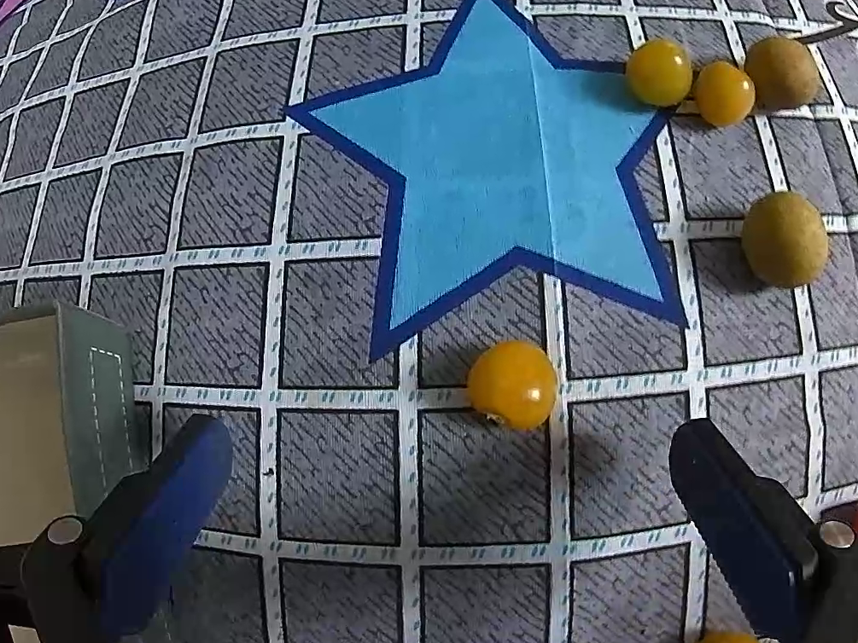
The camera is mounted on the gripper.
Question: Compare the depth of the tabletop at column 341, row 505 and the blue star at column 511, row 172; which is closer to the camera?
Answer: the tabletop

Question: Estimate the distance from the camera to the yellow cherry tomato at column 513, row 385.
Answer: 11.9 cm

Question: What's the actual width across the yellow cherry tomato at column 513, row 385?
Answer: 2.2 cm

